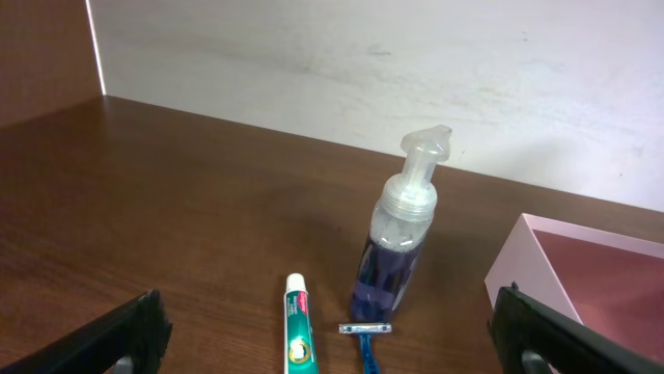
Input: What is the forward (approach-axis) distance from the jaw tips to the toothpaste tube, in m?
Output: 0.098 m
Input: Move the jaws to point at the blue-handled razor: how far each way, in m?
Output: 0.027 m right, 0.163 m down
Input: gripper to the toothpaste tube: go left or go right?
Output: Left
Input: In the wrist cam, what up/down offset separates the end effector's pointing axis from the toothpaste tube, in m?
Output: 0.146 m down
Input: How far does the blue-handled razor lie from the point of view of this shot, in m?
Output: 0.286 m
